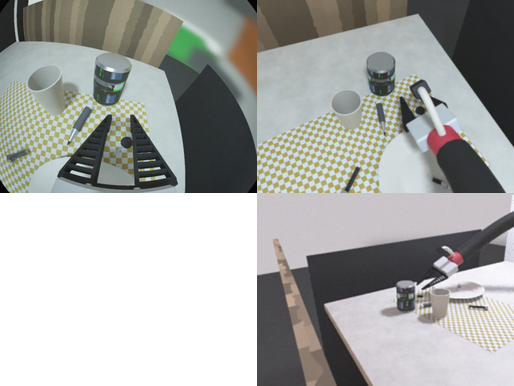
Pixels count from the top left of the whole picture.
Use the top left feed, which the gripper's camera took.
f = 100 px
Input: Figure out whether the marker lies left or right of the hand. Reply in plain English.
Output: In the photo, the marker is found to the left of the gripper.
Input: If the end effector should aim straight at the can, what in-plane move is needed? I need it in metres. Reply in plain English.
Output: Lining the jaws up with the can requires a translation of 0.020 m left and 0.059 m up.
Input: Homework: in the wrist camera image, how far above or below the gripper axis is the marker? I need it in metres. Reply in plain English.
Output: In the wrist camera image, the vertical offset of the marker from the gripper's pointing line is 0.021 m down.
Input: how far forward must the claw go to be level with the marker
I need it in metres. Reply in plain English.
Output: Projected onto the approach axis, the distance from the fingertips to the marker comes to 0.007 m.
